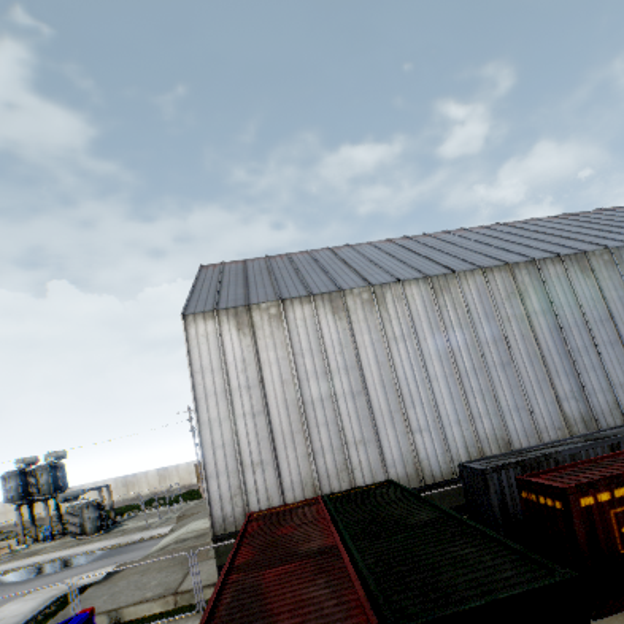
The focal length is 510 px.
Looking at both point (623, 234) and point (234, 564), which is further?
point (623, 234)

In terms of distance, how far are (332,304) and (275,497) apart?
357 inches

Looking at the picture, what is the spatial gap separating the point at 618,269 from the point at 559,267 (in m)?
3.18

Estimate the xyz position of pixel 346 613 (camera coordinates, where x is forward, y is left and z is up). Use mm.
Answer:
(6815, -498, -4306)

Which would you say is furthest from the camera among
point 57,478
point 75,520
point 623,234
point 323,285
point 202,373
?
point 57,478

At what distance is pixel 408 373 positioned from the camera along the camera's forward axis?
2251 cm

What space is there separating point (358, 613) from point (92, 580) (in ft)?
80.0

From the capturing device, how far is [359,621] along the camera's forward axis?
21.2ft

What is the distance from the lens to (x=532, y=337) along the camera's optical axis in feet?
76.4

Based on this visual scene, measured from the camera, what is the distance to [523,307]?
78.7 ft

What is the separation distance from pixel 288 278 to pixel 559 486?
19709mm

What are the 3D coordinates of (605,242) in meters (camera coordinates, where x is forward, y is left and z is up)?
(26.91, -16.36, 3.87)

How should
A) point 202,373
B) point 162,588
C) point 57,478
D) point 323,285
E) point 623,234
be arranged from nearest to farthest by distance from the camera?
point 162,588 < point 202,373 < point 323,285 < point 623,234 < point 57,478

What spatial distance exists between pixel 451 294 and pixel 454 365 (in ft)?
12.3

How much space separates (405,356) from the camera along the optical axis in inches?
901

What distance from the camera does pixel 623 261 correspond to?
25.2 meters

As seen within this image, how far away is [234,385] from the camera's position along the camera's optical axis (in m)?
22.3

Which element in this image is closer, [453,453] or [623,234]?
[453,453]

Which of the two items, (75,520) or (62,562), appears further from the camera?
(75,520)

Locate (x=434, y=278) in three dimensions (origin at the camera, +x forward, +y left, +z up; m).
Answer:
(24.64, -6.07, 1.57)

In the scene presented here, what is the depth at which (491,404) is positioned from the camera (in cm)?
2189

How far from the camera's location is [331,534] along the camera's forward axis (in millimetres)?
11824

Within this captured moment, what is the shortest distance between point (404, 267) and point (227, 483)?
561 inches
